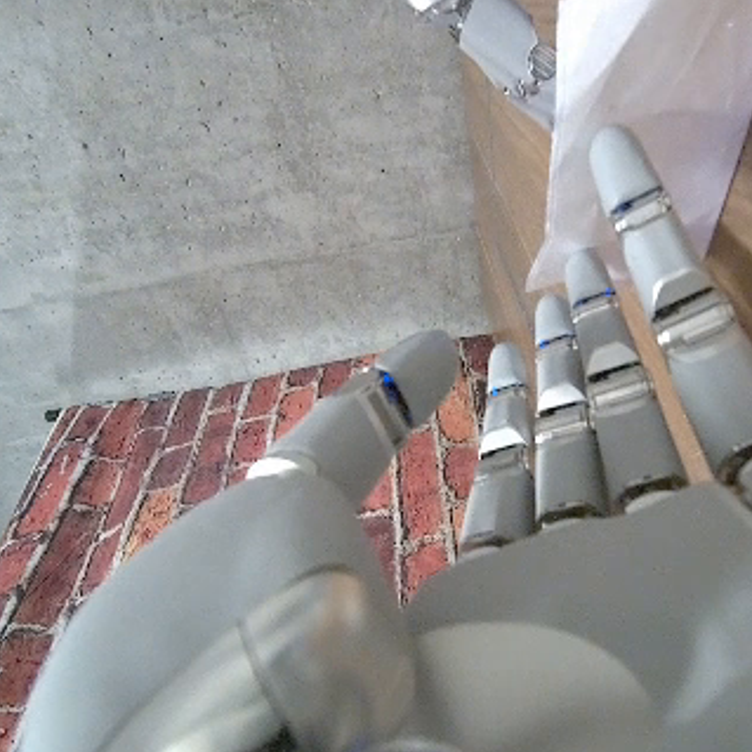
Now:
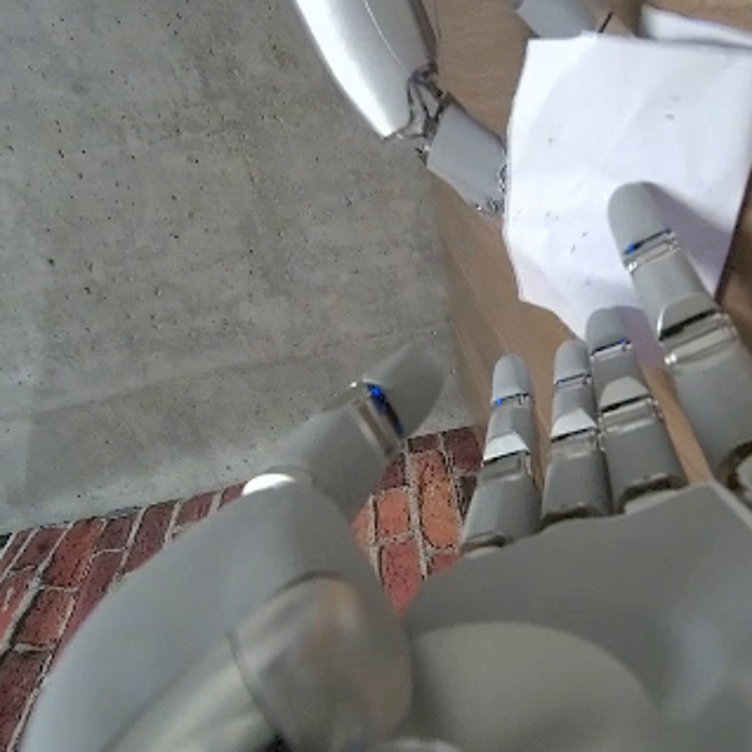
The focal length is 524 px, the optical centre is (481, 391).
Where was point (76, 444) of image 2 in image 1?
[116, 329]
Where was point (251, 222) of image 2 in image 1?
[278, 113]
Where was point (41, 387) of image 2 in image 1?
[81, 272]
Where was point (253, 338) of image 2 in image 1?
[281, 234]
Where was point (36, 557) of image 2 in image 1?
[85, 431]
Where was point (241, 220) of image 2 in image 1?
[269, 110]
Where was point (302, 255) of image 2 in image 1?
[329, 151]
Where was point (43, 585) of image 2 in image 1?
[93, 456]
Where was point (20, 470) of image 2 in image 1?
[65, 350]
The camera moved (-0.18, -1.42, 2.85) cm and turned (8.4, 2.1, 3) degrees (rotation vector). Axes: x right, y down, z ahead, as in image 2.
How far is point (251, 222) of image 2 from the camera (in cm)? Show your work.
Match in image 1: (278, 113)
Lens distortion: small, but non-square pixels can throw off triangulation
Depth by eye ≈ 82.9 cm
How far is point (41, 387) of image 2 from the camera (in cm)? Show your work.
Match in image 1: (81, 272)
Lens distortion: small, but non-square pixels can throw off triangulation
Depth by eye ≈ 87.8 cm
